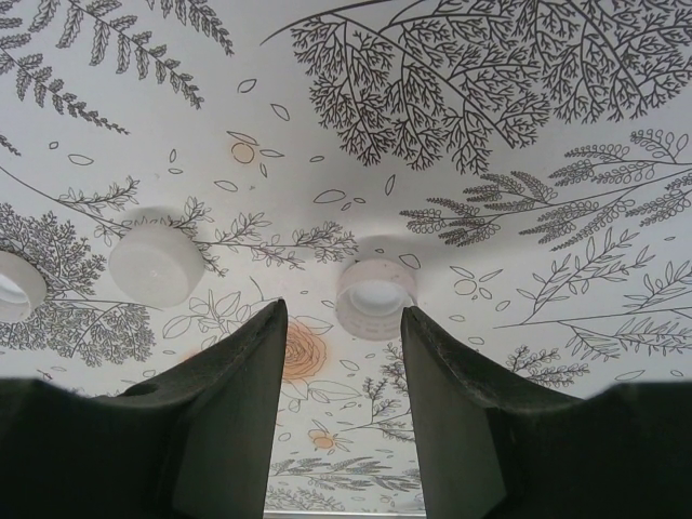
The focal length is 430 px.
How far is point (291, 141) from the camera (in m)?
0.136
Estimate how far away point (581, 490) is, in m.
0.042
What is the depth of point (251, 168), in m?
0.143
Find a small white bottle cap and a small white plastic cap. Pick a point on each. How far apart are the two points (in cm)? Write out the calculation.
Small white bottle cap: at (23, 285), depth ≈ 17.2 cm
Small white plastic cap: at (155, 264), depth ≈ 15.5 cm
Gap in the image plane ≈ 6.3 cm
Depth gap = 17.2 - 15.5 = 1.7 cm
Straight-line distance = √(gap in the image plane² + depth gap²) = √(6.3² + 1.7²) = 6.5 cm
